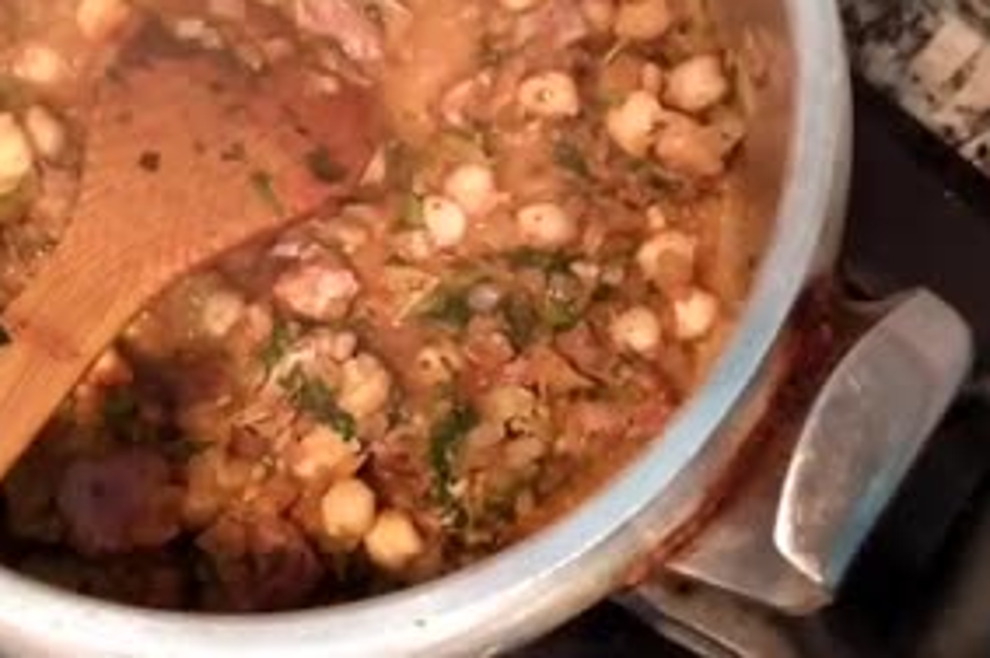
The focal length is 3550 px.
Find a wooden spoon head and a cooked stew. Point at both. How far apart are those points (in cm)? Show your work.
Wooden spoon head: at (187, 183), depth ≈ 76.2 cm
Cooked stew: at (365, 299), depth ≈ 78.7 cm
Difference across the image ≈ 4.5 cm
Depth difference = 78.7 - 76.2 = 2.5 cm
Straight-line distance = sqrt(difference across the image^2 + depth difference^2) = sqrt(4.5^2 + 2.5^2) = 5.1 cm
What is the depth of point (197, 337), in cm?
78.4
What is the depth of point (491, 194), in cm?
78.9
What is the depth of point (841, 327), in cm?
69.7
